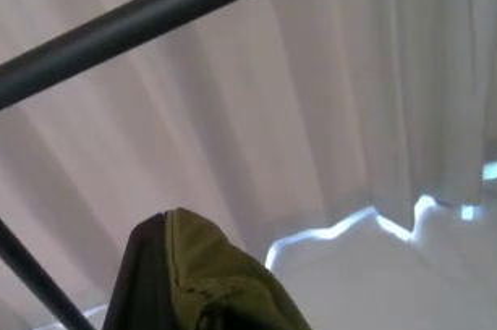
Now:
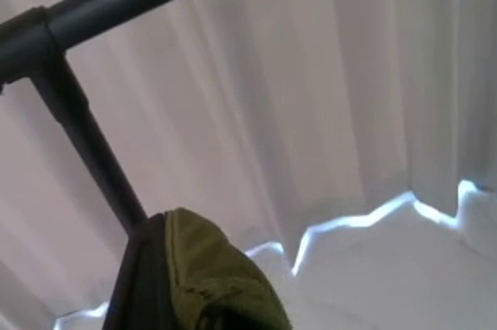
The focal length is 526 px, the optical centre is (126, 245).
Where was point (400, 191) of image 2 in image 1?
[362, 205]
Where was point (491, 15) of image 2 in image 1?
[435, 42]
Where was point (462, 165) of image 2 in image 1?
[416, 181]
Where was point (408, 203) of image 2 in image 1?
[370, 216]
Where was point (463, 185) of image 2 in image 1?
[423, 200]
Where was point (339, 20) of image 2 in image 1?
[289, 46]
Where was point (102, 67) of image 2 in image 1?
[61, 93]
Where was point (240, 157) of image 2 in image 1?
[201, 176]
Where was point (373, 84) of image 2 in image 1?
[327, 106]
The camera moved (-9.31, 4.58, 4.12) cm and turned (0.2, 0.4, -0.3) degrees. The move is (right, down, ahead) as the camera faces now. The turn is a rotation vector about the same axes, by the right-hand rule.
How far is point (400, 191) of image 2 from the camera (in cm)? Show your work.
In image 1: (362, 205)
Lens distortion: small
Corrected for the turn = (362, 205) rotated by (-0.2, -0.4, 0.3) degrees = (358, 208)
Shift in x = 358 - 400 = -42 px
Pixels from centre = 358 - 126 = 232 px
Depth = (focal length · move right - pixels from centre · move ahead) / shift = (526 · (-9.31) - 232 · 4.12) / (-42) = (-4897.06 - 955.84) / (-42) = -5852.9 / (-42) = 139.4 cm
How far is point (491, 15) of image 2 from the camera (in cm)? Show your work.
In image 1: (435, 42)
Lens distortion: small
Corrected for the turn = (435, 42) rotated by (-0.2, -0.4, 0.3) degrees = (431, 47)
Shift in x = 431 - 491 = -60 px
Pixels from centre = 431 - 126 = 305 px
Depth = (focal length · move right - pixels from centre · move ahead) / shift = (526 · (-9.31) - 305 · 4.12) / (-60) = (-4897.06 - 1256.6) / (-60) = -6153.66 / (-60) = 102.6 cm
